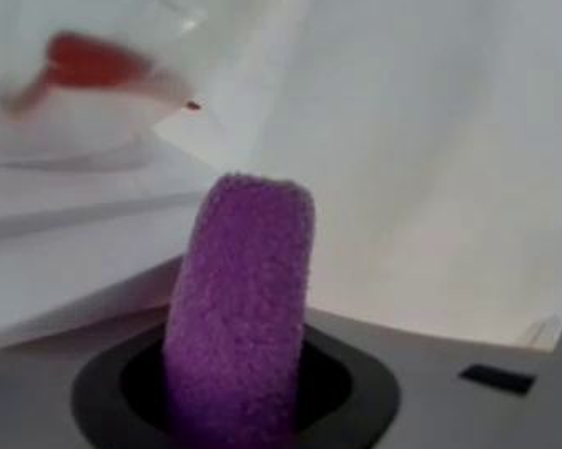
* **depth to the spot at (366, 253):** 44.4 centimetres.
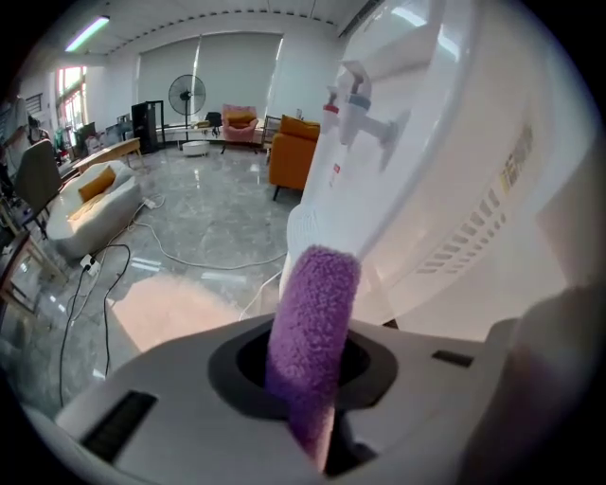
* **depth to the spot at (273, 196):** 128.8 centimetres.
